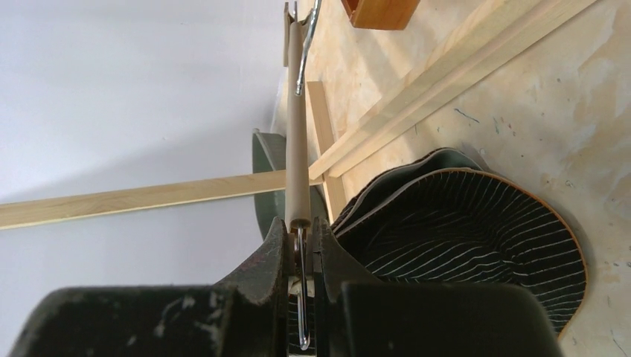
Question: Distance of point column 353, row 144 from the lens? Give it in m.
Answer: Measured from the camera, point column 353, row 144 is 0.303 meters away.

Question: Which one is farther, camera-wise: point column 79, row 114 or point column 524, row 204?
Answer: Given point column 79, row 114 and point column 524, row 204, the farther one from the lens is point column 79, row 114.

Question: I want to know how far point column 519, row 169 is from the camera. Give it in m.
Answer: The camera sees point column 519, row 169 at a depth of 0.187 meters.

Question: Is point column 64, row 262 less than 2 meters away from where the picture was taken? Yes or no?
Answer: Yes.

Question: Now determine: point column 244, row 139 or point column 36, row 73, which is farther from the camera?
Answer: Looking at point column 244, row 139 and point column 36, row 73, the one further back is point column 244, row 139.

